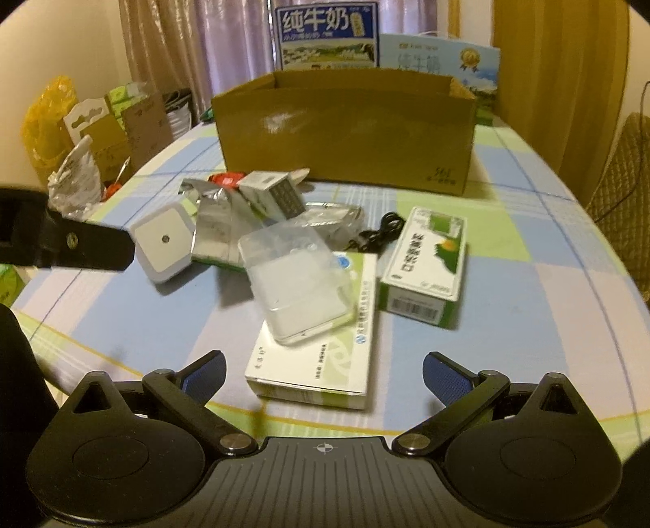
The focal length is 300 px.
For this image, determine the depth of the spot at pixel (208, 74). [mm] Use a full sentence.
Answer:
Measured from the camera, the spot at pixel (208, 74) is 1360 mm away.
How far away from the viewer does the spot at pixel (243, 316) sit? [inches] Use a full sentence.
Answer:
The distance from the camera to the spot at pixel (243, 316) is 9 in.
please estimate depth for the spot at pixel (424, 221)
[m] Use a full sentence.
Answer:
The range from the camera to the spot at pixel (424, 221) is 0.26 m.
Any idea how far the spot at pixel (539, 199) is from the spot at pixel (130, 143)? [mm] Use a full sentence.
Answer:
The spot at pixel (130, 143) lies at a distance from the spot at pixel (539, 199) of about 1358 mm.
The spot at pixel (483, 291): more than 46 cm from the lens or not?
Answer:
No.
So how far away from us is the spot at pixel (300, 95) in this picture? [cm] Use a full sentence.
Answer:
The z-distance from the camera to the spot at pixel (300, 95) is 31 cm.
